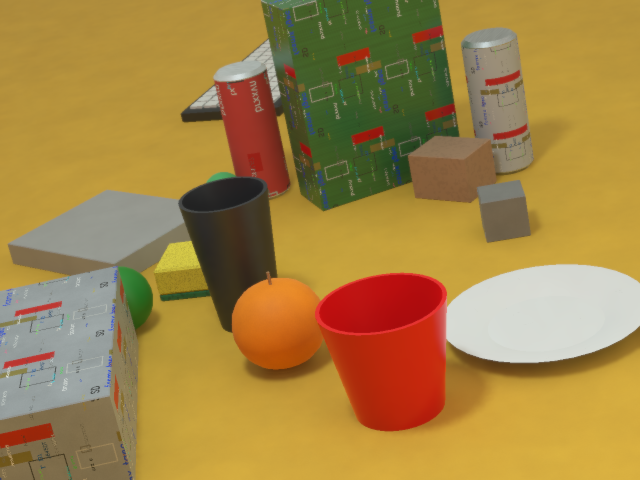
<question>How far does the camera sit from the cup at pixel (230,237)?</question>
<answer>about 110 centimetres</answer>
<question>What's the distance to the can at pixel (252,124) from the camera position?</question>
<answer>about 137 centimetres</answer>
<question>how far between the can at pixel (252,124) and the box at pixel (103,235)</question>
<answer>about 18 centimetres</answer>
